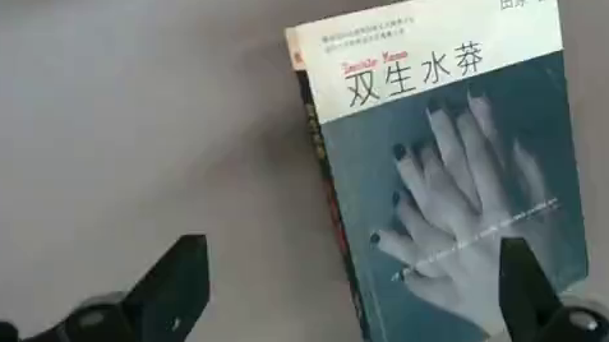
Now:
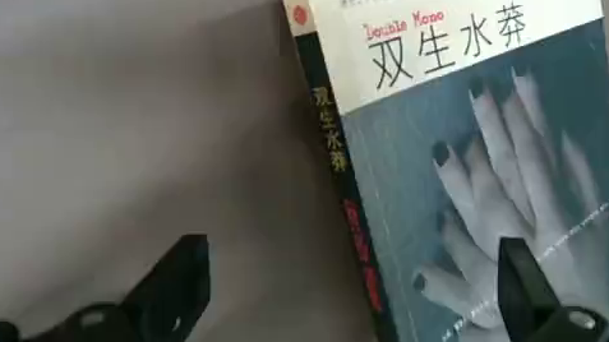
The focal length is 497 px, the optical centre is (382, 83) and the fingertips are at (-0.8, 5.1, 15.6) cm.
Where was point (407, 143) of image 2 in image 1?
[372, 144]
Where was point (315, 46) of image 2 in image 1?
[306, 78]
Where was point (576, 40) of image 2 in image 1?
[533, 68]
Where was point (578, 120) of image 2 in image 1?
[531, 131]
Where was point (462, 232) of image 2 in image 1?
[414, 208]
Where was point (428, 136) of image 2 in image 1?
[389, 139]
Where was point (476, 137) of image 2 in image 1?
[431, 141]
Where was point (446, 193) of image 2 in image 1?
[401, 179]
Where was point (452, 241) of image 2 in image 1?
[405, 213]
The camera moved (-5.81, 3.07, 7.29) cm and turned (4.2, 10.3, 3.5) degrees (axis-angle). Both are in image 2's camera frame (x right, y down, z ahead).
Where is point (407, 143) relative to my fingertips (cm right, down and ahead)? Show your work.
Match in image 1: (372, 144)
Lens distortion: small
Corrected for the turn = (372, 144) rotated by (-4.2, -10.3, -3.5) degrees = (286, 186)
Disparity in x = 286 − 407 = -121 px
Pixels from centre = 286 − 382 = -96 px
Depth = (focal length × move right − pixels from centre × move ahead) / disparity = (497 × (-5.81) − (-96) × 7.29) / (-121) = (-2887.57 − (-699.84)) / (-121) = -2187.73 / (-121) = 18.1 cm
Right of the camera = (x − centre x) × depth / focal length = (407 − 382) × 18.1 / 497 = 0.9 cm
Down from the camera = (y − centre y) × depth / focal length = (143 − 83) × 18.1 / 497 = 2.2 cm
Offset = (right, down, depth) − fingertips = (0.9, 2.2, 18.1) − (-0.8, 5.1, 15.6) = (1.7, -2.9, 2.5) cm
Would the fingertips close on that exact spot? no
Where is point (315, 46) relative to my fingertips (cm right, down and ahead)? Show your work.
Match in image 1: (306, 78)
Lens distortion: small
Corrected for the turn = (306, 78) rotated by (-4.2, -10.3, -3.5) degrees = (212, 123)
Disparity in x = 212 − 315 = -103 px
Pixels from centre = 212 − 382 = -170 px
Depth = (focal length × move right − pixels from centre × move ahead) / disparity = (497 × (-5.81) − (-170) × 7.29) / (-103) = (-2887.57 − (-1239.3)) / (-103) = -1648.27 / (-103) = 16.0 cm
Right of the camera = (x − centre x) × depth / focal length = (315 − 382) × 16.0 / 497 = -2.2 cm
Down from the camera = (y − centre y) × depth / focal length = (46 − 83) × 16.0 / 497 = -1.2 cm
Offset = (right, down, depth) − fingertips = (-2.2, -1.2, 16.0) − (-0.8, 5.1, 15.6) = (-1.4, -6.3, 0.4) cm
Would the fingertips close on that exact spot? no
